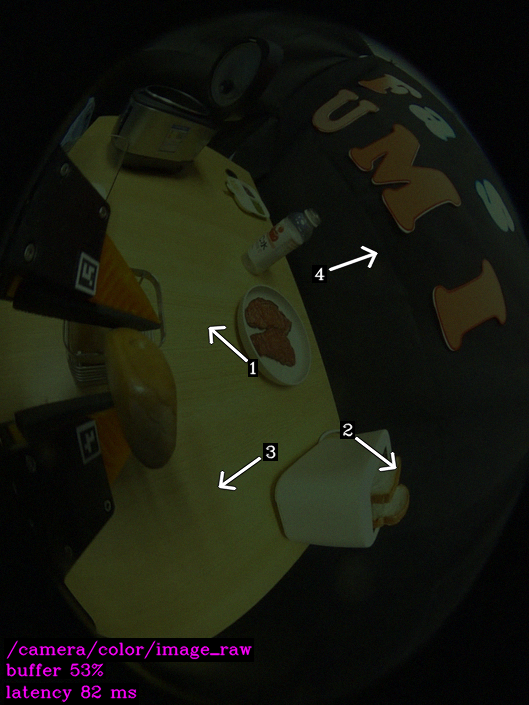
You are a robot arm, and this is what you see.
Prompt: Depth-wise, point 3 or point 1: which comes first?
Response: point 3

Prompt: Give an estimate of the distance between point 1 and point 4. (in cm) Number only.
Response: 51.1

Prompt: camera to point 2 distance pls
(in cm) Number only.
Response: 27.6

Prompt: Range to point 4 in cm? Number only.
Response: 52.2

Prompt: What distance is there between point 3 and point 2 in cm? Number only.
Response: 28.9

